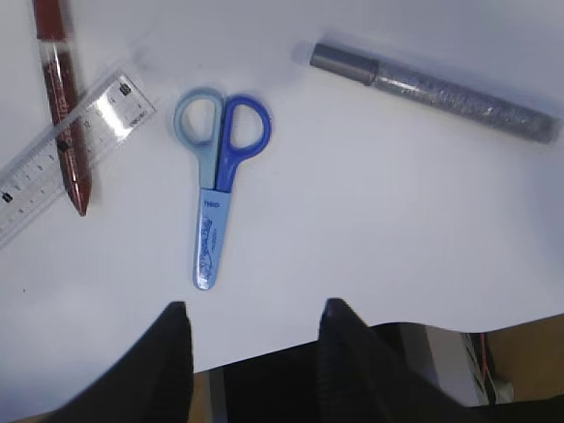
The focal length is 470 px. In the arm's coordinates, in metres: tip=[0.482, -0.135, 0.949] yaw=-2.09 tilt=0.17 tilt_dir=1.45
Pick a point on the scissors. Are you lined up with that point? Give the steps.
Scissors: pixel (219, 157)
Going straight down, the gripper lands at: (291, 126)
Offset right in the picture ≈ -0.039 m
Offset up in the picture ≈ -0.018 m
Picture right, in the arm's axes = (cos(yaw), sin(yaw)) = (cos(-2.09), sin(-2.09)) = (-0.496, -0.868)
Picture up, in the arm's axes = (-sin(yaw), cos(yaw)) = (0.868, -0.496)
Move = offset right × picture right + offset up × picture up = -0.039 × (-0.496, -0.868) + (-0.018) × (0.868, -0.496) = (0.004, 0.043) m
Goal = tip + move = (0.482, -0.135) + (0.004, 0.043) = (0.486, -0.092) m
Length of the move = √(0.004² + 0.043²) = 0.043 m
Lined up (within 0.02 m)? 0.043 ≥ 0.02, so no
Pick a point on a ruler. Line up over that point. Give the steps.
Ruler: pixel (115, 108)
Going straight down, the gripper lands at: (291, 126)
Offset right in the picture ≈ -0.093 m
Offset up in the picture ≈ 0.009 m
Picture right, in the arm's axes = (cos(yaw), sin(yaw)) = (cos(-2.09), sin(-2.09)) = (-0.496, -0.868)
Picture up, in the arm's axes = (-sin(yaw), cos(yaw)) = (0.868, -0.496)
Move = offset right × picture right + offset up × picture up = -0.093 × (-0.496, -0.868) + 0.009 × (0.868, -0.496) = (0.054, 0.076) m
Goal = tip + move = (0.482, -0.135) + (0.054, 0.076) = (0.536, -0.059) m
Length of the move = √(0.054² + 0.076²) = 0.093 m
Lined up already (within 0.02 m)? 0.093 ≥ 0.02, so no
